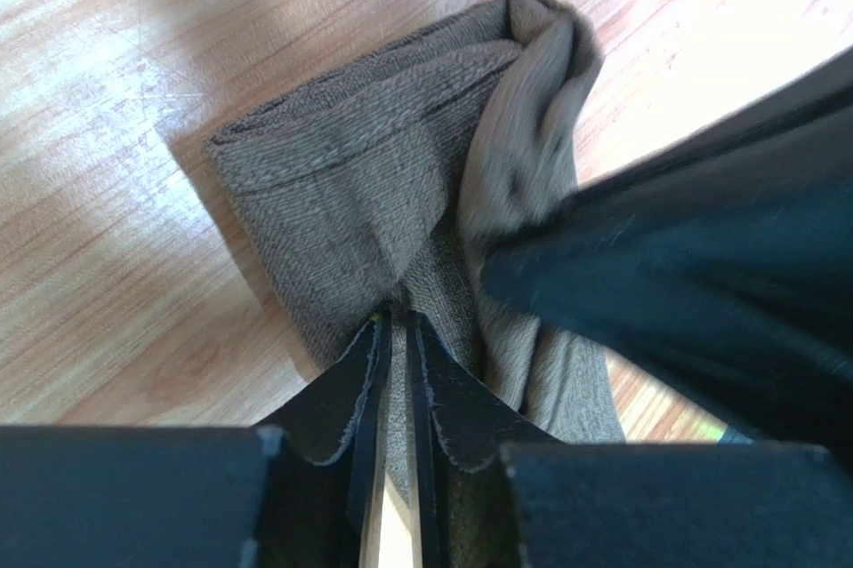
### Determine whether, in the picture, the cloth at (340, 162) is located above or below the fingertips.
In the picture, the cloth at (340, 162) is above the fingertips.

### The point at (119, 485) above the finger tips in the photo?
No.

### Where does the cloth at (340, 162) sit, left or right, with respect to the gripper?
Left, judging by the image.

